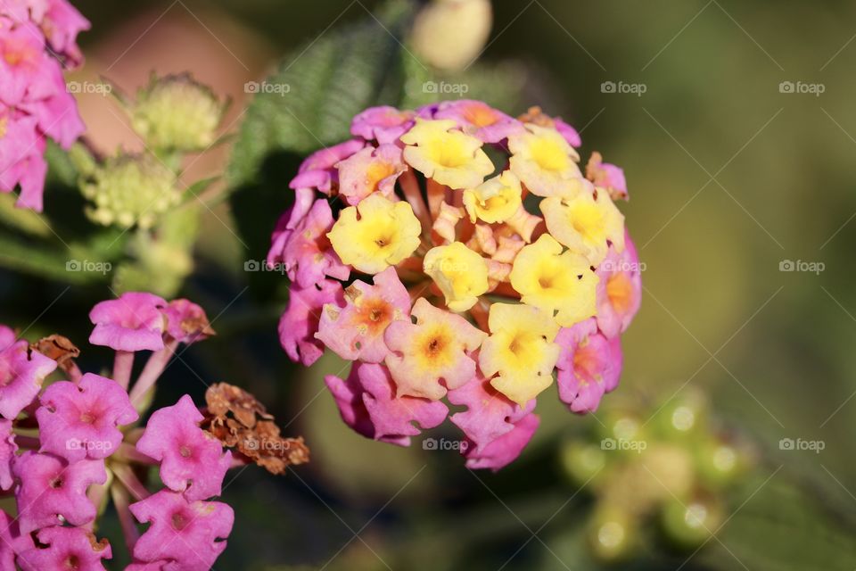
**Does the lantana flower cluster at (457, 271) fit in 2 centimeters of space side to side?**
No

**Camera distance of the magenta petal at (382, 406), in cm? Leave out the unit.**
12.3

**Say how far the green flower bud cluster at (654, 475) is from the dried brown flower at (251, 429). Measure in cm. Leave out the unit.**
5.0

